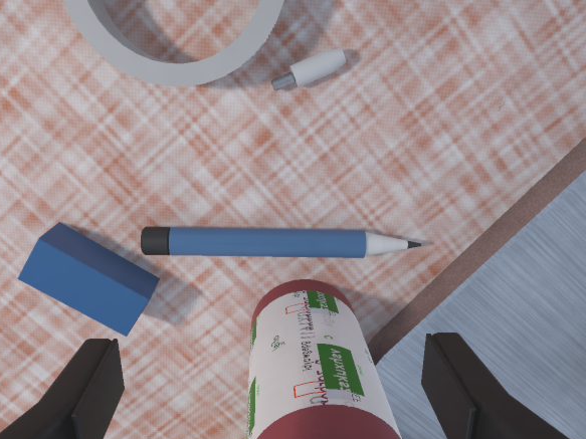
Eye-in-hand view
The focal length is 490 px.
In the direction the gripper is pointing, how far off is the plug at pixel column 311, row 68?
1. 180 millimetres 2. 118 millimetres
2.
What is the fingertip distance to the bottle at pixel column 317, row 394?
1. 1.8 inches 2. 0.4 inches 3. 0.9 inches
1.
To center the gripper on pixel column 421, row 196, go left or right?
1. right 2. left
1.
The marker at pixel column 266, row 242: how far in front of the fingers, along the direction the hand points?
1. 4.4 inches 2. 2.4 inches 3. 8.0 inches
1.
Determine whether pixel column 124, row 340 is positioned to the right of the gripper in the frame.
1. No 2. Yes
1.
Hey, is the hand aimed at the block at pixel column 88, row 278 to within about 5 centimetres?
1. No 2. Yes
1.
